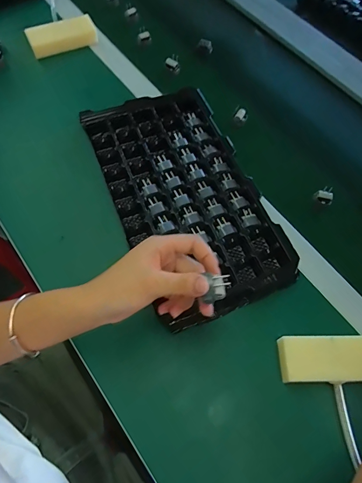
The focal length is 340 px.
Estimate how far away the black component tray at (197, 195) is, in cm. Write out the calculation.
Edges: (141, 97), (230, 312)
True span ≈ 34.3 cm
Apparent span = √((230 − 141)² + (312 − 97)²) = 233 px
Depth = focal length × true span ÷ apparent span = 340 × 34.3 ÷ 233 = 50.1 cm
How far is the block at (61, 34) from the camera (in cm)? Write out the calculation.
Edges: (29, 44), (95, 27)
True span ≈ 12.6 cm
Apparent span = √((95 − 29)² + (44 − 27)²) = 68 px
Depth = focal length × true span ÷ apparent span = 340 × 12.6 ÷ 68 = 63.0 cm
